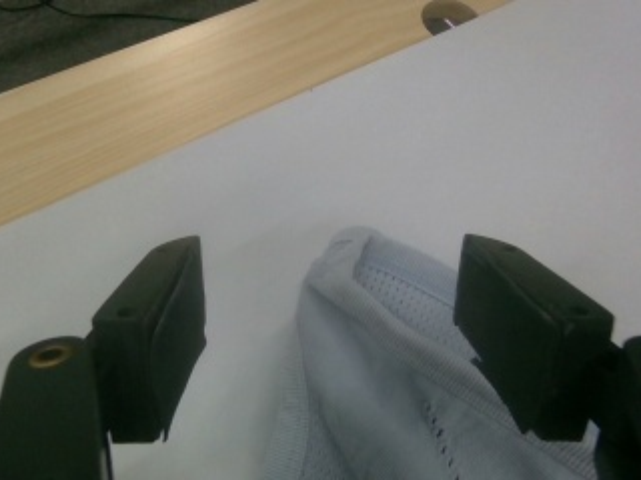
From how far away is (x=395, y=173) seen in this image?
0.254 m

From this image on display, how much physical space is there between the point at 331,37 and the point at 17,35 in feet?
4.068

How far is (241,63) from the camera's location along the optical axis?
29.7cm

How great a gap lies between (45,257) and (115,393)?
0.542ft

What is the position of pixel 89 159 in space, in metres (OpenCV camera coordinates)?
(-0.138, -0.049, 0.248)

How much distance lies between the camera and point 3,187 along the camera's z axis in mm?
231

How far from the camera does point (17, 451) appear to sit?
4.8 centimetres

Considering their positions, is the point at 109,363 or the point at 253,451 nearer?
the point at 109,363

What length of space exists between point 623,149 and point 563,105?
0.046 meters

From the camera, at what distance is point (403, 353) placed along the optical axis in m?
0.190

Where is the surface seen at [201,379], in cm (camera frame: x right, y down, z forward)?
(-5.4, 6.3, 19.1)

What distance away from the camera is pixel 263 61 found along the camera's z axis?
0.985 ft

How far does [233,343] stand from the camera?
0.200 meters

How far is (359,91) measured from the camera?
10.81 inches

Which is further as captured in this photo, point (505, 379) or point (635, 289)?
point (635, 289)

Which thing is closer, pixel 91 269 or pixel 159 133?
pixel 91 269

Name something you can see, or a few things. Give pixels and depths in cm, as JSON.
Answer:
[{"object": "garment", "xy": [385, 339], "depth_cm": 19.1}]

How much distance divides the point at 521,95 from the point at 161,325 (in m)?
0.296
